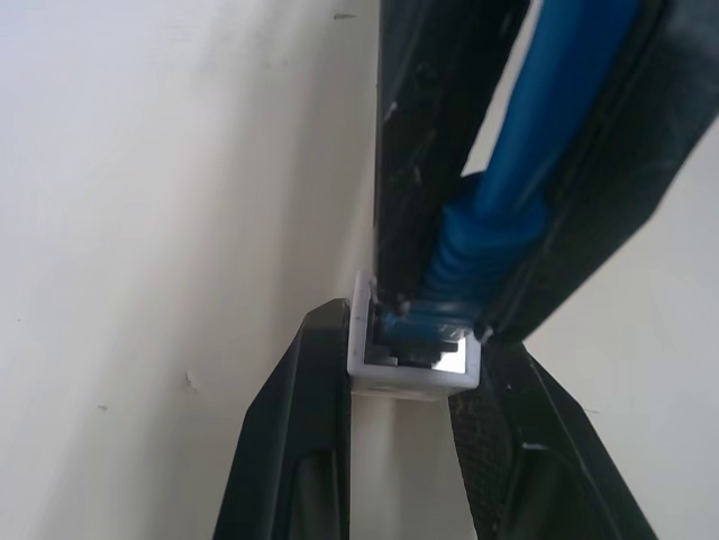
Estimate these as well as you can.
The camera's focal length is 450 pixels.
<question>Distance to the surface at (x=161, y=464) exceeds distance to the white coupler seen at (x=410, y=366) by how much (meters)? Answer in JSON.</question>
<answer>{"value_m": 0.022}</answer>
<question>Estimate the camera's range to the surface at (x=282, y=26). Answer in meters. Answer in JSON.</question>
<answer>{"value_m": 0.145}</answer>
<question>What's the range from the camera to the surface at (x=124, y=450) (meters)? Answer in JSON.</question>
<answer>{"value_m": 0.097}</answer>
